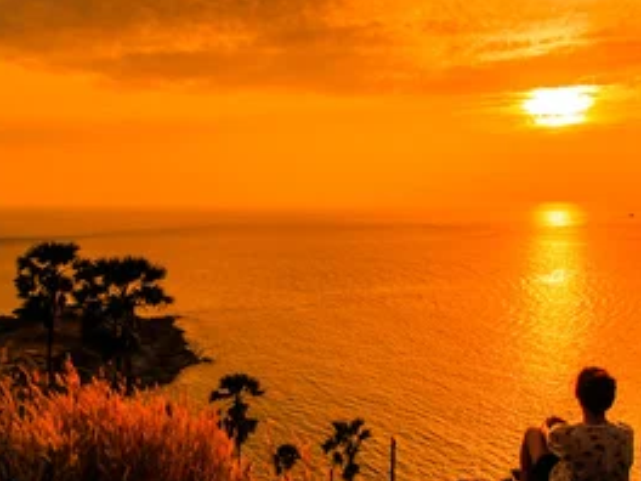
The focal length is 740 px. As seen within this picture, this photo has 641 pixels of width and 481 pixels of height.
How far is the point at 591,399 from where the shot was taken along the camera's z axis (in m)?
5.58

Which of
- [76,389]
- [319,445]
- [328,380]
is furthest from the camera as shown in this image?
[328,380]

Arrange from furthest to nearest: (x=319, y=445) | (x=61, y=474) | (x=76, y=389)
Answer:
(x=319, y=445) → (x=76, y=389) → (x=61, y=474)

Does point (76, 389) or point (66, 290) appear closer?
point (76, 389)

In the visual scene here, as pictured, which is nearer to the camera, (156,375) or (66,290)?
(66,290)

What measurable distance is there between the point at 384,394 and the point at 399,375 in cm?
614

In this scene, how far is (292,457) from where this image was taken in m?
33.5

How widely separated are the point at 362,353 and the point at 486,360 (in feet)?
37.0

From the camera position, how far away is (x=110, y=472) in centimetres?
560

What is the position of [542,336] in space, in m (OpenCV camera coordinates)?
(22.94, 9.92, 77.10)

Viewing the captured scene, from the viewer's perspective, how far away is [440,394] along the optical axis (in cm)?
5530

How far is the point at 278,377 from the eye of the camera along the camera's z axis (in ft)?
199

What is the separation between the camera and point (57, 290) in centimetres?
4582

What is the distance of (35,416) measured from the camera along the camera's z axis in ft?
19.7

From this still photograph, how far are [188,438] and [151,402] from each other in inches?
27.0

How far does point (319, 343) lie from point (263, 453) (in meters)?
31.5

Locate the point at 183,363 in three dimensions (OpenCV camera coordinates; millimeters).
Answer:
(-11733, 10518, 64286)

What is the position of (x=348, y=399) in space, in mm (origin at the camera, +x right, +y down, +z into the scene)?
(2031, 11504, 54255)

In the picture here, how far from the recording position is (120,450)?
225 inches

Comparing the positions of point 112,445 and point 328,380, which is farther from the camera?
point 328,380

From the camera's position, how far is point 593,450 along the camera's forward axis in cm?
533

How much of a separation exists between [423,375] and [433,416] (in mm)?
11441

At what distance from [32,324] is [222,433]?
234 ft
